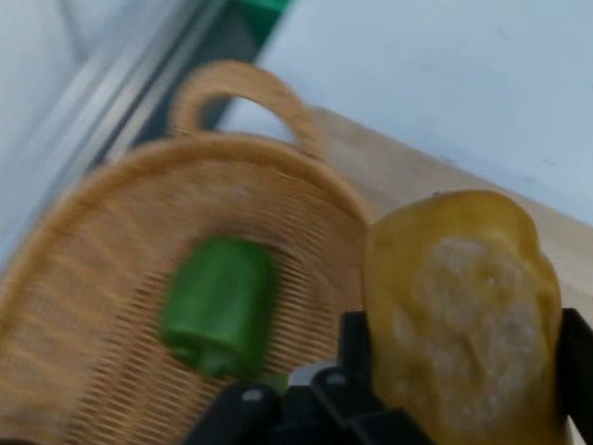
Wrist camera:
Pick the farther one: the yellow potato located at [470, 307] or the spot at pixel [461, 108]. spot at pixel [461, 108]
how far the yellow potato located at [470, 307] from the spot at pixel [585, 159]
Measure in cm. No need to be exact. 40
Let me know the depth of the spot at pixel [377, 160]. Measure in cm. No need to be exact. 53
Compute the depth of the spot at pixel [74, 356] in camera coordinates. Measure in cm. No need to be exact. 49
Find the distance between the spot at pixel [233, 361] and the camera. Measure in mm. 433
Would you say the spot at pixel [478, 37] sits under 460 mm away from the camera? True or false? False
